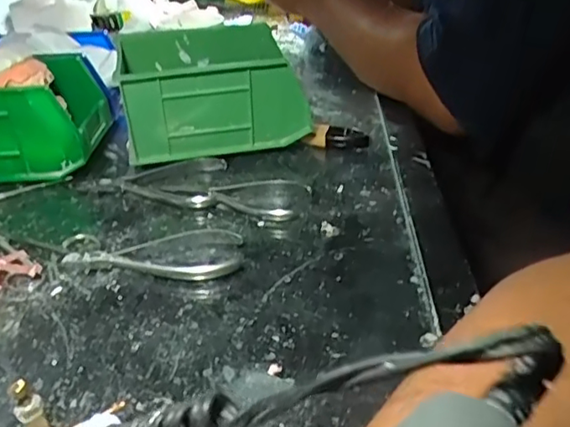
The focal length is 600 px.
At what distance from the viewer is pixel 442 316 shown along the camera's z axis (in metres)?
0.369

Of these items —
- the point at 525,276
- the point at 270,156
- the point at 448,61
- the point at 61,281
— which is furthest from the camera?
the point at 448,61

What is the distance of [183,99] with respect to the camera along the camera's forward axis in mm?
523

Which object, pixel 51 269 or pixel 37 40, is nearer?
pixel 51 269

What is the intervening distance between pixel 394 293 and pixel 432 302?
0.025m

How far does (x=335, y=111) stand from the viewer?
0.683 metres

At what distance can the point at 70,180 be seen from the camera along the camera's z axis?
543 millimetres

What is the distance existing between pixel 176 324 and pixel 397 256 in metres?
0.163

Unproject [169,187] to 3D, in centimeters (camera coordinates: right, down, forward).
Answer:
(-9.9, -2.2, 51.3)

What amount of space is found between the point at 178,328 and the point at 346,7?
53.3 centimetres

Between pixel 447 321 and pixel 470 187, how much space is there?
505mm

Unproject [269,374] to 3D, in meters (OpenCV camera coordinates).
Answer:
(-0.008, 0.088, 0.325)

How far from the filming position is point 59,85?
22.45 inches

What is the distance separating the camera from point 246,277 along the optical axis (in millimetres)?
408

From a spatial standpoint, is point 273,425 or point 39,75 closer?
point 273,425

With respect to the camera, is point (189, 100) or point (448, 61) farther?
point (448, 61)

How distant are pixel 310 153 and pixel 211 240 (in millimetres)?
187

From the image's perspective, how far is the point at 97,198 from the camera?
0.517m

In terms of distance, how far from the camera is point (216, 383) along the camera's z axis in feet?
1.061

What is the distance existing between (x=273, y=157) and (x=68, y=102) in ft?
0.676

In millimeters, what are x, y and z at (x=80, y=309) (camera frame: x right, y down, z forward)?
(-131, 61, 382)

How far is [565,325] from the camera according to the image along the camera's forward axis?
0.241 m

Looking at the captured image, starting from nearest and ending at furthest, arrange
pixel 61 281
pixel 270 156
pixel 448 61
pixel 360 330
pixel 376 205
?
pixel 360 330
pixel 61 281
pixel 376 205
pixel 270 156
pixel 448 61
